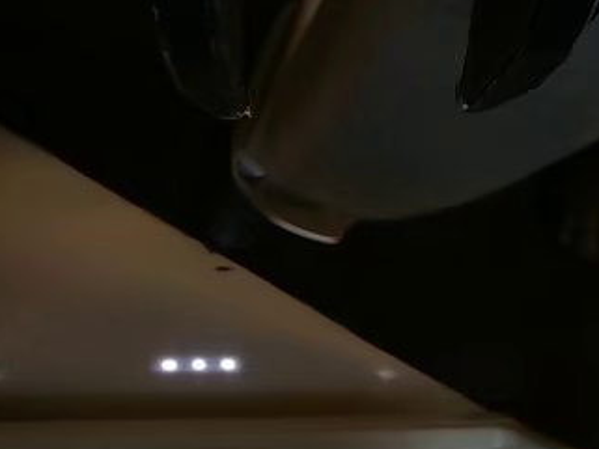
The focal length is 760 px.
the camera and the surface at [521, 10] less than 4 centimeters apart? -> No
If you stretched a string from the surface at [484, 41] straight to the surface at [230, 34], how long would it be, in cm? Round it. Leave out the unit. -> 3
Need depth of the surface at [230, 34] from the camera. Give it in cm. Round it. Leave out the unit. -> 9
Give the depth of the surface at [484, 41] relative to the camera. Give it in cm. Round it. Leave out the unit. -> 10
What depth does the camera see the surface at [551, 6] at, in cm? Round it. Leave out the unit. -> 8
